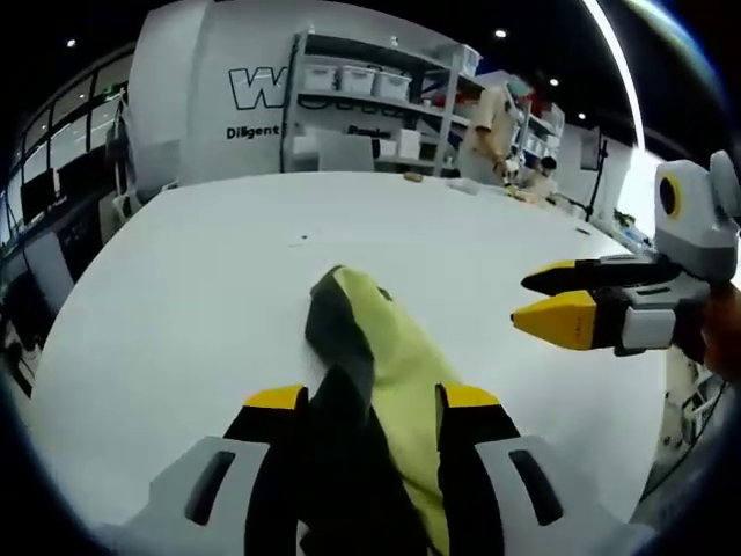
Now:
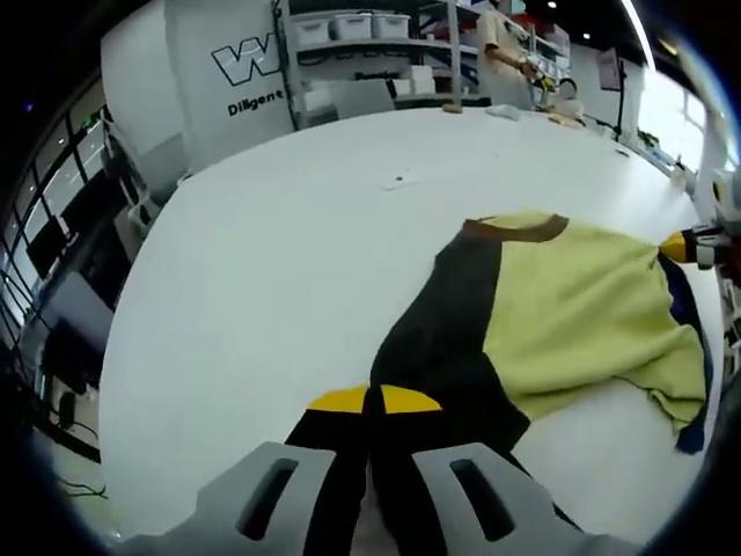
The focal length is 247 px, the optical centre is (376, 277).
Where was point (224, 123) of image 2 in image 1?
[219, 144]
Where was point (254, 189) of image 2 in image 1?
[204, 221]
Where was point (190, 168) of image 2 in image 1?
[177, 179]
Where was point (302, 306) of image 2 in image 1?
[188, 317]
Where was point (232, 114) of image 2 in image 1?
[229, 137]
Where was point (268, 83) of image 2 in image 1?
[268, 117]
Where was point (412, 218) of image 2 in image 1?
[293, 272]
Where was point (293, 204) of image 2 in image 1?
[221, 243]
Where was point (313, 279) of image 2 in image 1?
[202, 302]
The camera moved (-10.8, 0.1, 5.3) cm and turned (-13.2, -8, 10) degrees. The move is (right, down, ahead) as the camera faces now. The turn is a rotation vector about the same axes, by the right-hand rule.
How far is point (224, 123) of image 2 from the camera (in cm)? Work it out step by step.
Match in image 1: (219, 144)
Lens distortion: too large to triangulate
Estimated depth: about 158.1 cm
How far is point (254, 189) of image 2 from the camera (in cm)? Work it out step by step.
Match in image 1: (204, 221)
Lens distortion: too large to triangulate
Estimated depth: about 37.7 cm
